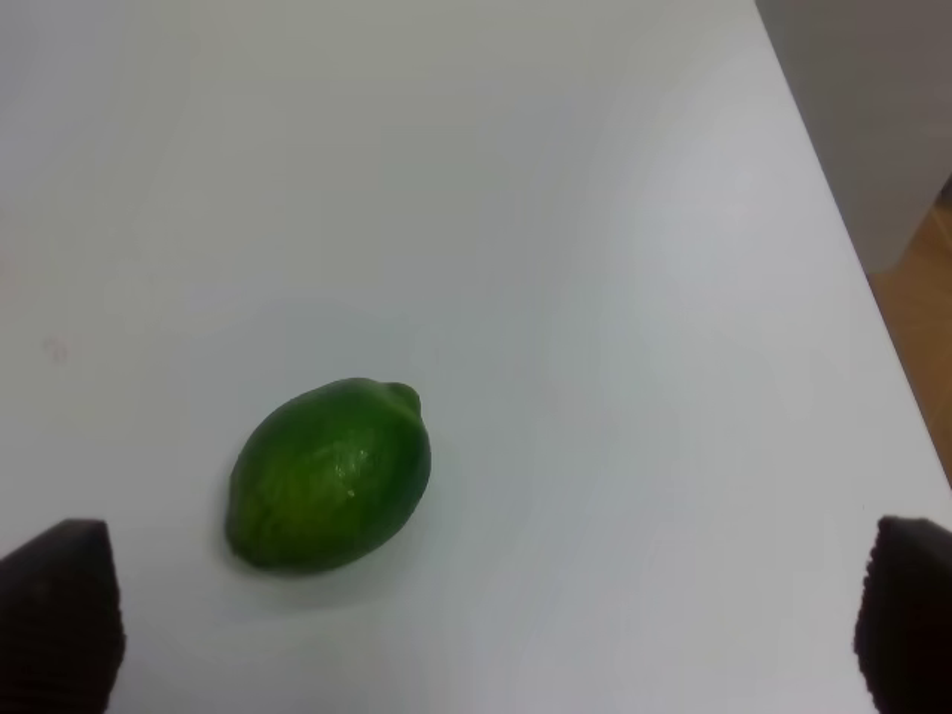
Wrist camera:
With 12 cm more along my pointing direction, would I still be short of the lime at (x=330, y=473)?

yes

Is the arm lined up on the lime at (x=330, y=473), give or take 5 cm?

no

